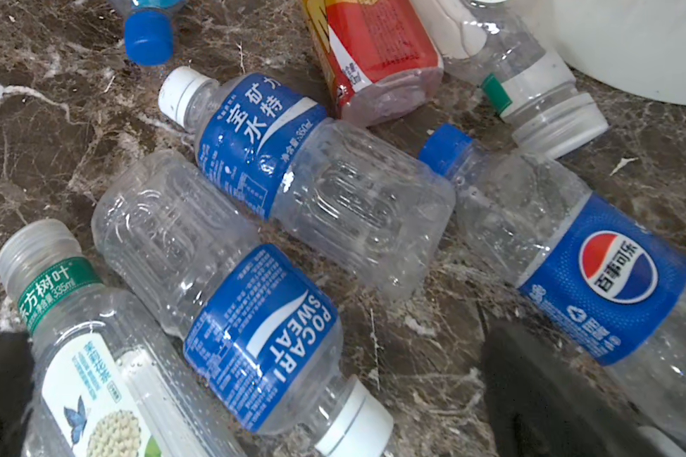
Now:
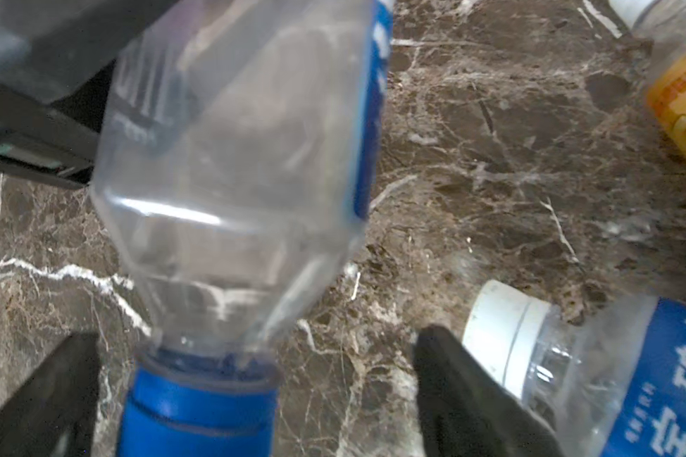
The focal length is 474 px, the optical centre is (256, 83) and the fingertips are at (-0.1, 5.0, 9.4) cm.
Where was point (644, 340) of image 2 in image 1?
[242, 81]
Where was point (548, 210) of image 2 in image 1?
[239, 49]
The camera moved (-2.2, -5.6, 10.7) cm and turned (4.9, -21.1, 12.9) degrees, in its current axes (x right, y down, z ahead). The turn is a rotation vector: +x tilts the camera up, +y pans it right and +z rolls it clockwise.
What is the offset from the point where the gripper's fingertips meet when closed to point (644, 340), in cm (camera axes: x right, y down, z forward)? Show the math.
Match in image 1: (242, 81)
Lens distortion: small
With the camera's turn undone = (242, 81) rotated by (-4.9, 21.1, -12.9) degrees = (427, 106)
Disparity in y = 106 − 340 = -234 px
Pixels from centre = 106 − 83 = 23 px
Depth = (focal length × move down − pixels from centre × move ahead) / disparity = (474 × (-5.6) − 23 × 10.7) / (-234) = (-2654.4 − 246.1) / (-234) = -2900.5 / (-234) = 12.4 cm
Right of the camera ≈ 10.2 cm
Down from the camera ≈ 6.3 cm
From the fingertips = (right, down, depth) − fingertips = (10.2, 6.3, 12.4) − (-0.1, 5.0, 9.4) = (10.3, 1.3, 3.0) cm
Would the fingertips close on that exact spot? no
